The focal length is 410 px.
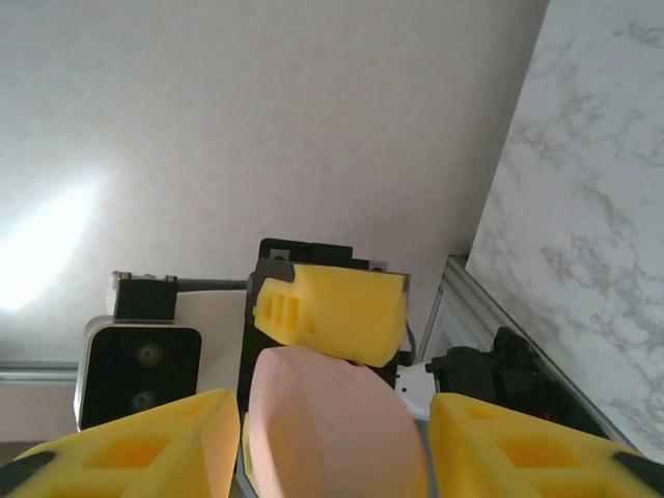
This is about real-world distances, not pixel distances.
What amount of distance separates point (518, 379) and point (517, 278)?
152 millimetres

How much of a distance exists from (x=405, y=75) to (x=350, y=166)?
0.538 feet

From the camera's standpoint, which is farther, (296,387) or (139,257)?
(139,257)

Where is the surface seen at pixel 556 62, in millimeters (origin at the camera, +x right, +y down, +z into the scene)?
(300, -253, 542)

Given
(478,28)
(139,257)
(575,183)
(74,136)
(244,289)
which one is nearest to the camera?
(244,289)

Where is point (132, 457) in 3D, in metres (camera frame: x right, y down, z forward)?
(-0.035, 0.036, 0.071)

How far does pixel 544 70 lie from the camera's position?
1.857 feet

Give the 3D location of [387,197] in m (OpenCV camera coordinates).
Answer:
(0.097, -0.095, 0.716)

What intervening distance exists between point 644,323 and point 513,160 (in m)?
0.309

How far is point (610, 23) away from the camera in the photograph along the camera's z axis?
0.463 meters

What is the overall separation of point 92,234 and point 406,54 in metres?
0.569

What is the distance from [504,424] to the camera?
0.072 meters

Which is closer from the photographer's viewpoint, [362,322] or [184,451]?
[184,451]

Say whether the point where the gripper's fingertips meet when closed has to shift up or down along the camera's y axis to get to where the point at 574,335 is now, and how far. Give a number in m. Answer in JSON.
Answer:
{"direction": "down", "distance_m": 0.063}

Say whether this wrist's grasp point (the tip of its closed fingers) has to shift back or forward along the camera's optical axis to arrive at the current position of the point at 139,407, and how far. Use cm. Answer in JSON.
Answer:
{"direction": "forward", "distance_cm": 6.1}

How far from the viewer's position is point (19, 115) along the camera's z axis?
561 millimetres

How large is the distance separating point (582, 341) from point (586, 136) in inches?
9.53

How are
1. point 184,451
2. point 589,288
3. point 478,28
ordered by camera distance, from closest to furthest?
point 184,451
point 589,288
point 478,28

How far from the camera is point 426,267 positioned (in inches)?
31.26

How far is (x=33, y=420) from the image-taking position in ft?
2.543

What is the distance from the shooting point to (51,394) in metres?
0.762

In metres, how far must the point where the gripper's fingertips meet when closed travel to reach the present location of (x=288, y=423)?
0.012

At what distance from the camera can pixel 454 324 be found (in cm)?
75.6

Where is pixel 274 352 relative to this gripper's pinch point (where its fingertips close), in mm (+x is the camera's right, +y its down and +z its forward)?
(-15, -10, 10)

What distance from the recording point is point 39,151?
586 mm

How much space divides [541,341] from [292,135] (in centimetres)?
46.4

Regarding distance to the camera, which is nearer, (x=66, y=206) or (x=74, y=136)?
(x=74, y=136)
